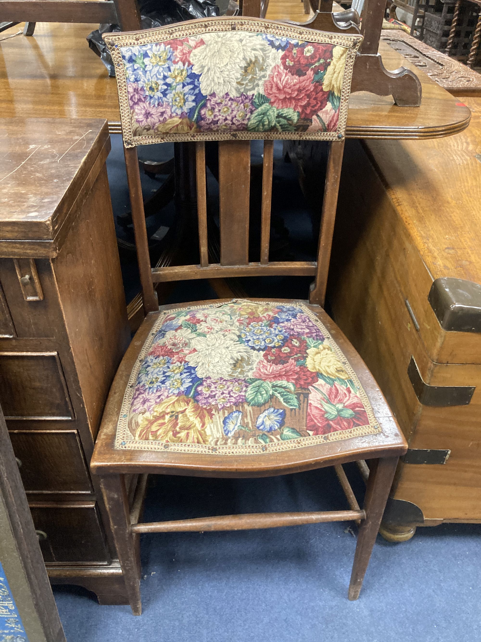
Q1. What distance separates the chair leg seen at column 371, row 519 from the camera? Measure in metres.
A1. 1.23 m

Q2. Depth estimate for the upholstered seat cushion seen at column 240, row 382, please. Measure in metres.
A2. 1.18 m

